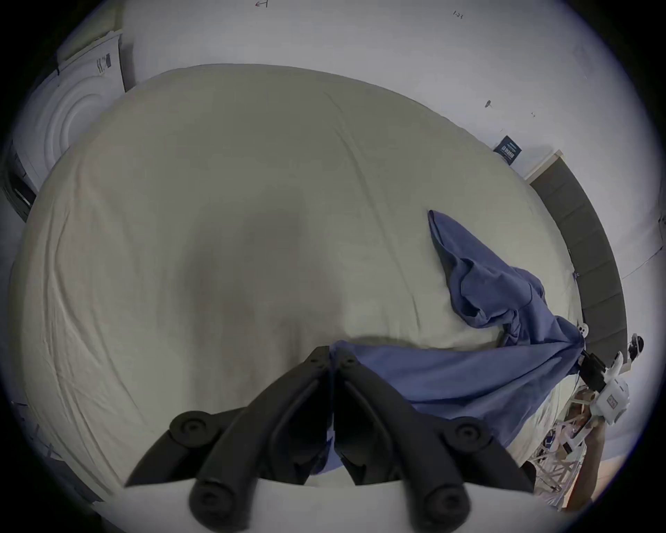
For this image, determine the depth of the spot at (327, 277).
16.3 centimetres.

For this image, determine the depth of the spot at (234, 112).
22.7 centimetres.

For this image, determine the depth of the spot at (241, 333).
12.9 centimetres.

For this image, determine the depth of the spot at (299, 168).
20.2 centimetres.

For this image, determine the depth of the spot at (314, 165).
21.0 centimetres.

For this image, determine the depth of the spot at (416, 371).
15.3 centimetres.

